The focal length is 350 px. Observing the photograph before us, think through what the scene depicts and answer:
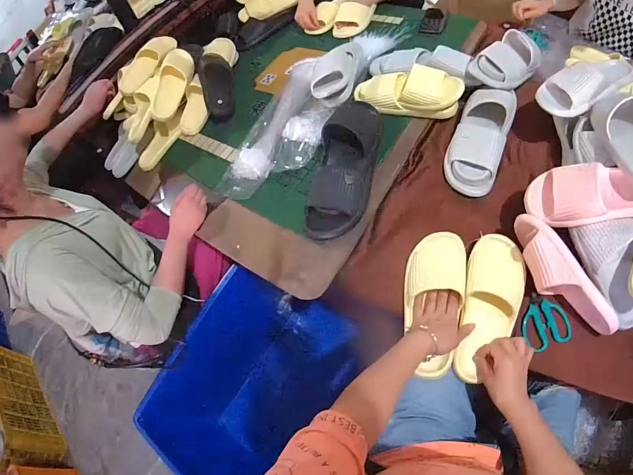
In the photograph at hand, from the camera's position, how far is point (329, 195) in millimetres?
661

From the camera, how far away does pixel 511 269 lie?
0.521 metres

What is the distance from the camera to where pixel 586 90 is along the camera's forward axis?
475mm

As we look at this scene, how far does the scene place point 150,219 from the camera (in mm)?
949

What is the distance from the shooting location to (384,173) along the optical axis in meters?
0.696

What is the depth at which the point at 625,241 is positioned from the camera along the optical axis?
39.9 centimetres

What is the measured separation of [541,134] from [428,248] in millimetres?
387

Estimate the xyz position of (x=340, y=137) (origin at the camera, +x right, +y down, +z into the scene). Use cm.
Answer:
(4.4, -19.3, 65.9)

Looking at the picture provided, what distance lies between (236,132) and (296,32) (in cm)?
46.4

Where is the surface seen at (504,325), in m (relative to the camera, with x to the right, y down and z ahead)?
(0.305, 0.151, 0.504)

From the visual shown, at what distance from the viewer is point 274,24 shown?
1.094 meters

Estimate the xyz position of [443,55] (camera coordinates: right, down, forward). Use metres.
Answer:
(0.283, -0.422, 0.689)

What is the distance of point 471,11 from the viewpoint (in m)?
1.143

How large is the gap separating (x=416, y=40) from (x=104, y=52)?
3.412 ft

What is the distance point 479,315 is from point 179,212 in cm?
64.0

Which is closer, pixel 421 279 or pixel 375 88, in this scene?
pixel 421 279

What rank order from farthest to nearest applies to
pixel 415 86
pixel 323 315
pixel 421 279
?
pixel 323 315 → pixel 415 86 → pixel 421 279

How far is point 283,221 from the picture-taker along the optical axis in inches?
27.66

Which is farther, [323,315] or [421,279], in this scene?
[323,315]

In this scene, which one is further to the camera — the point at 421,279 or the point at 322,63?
the point at 322,63

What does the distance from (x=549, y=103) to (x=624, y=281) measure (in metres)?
0.371

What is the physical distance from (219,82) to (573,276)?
1.004 m

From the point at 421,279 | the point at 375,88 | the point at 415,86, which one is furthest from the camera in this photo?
the point at 375,88
